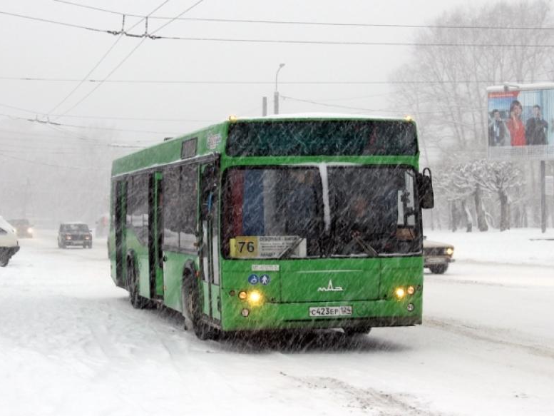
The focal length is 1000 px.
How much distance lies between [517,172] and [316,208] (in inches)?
1912

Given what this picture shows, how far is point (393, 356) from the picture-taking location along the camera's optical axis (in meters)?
11.1

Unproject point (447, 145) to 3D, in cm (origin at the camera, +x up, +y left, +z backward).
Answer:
(417, -1146, -6717)

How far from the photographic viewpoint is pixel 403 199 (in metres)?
11.5

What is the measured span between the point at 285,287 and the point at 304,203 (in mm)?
964

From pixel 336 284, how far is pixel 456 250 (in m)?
34.9

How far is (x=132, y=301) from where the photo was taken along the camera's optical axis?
1796cm

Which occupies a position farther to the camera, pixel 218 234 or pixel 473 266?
pixel 473 266

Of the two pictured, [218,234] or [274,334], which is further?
[274,334]

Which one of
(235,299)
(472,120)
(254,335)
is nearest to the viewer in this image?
(235,299)

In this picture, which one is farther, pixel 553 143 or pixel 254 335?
pixel 553 143

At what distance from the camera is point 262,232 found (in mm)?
11193

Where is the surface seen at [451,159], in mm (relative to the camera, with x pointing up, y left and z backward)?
(3168, -11412, -65230)

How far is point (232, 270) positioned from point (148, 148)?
5.76 meters

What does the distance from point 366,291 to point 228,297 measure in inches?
61.1

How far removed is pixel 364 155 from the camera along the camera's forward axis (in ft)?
37.9

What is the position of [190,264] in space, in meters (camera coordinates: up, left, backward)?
(-0.72, 1.11, -12.89)

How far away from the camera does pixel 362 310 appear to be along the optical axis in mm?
11280

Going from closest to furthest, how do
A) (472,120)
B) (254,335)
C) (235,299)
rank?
(235,299)
(254,335)
(472,120)

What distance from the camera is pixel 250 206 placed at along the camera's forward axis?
36.9 ft

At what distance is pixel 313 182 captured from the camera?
37.1ft

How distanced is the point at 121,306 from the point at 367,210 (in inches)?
319

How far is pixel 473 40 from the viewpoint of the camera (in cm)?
6427
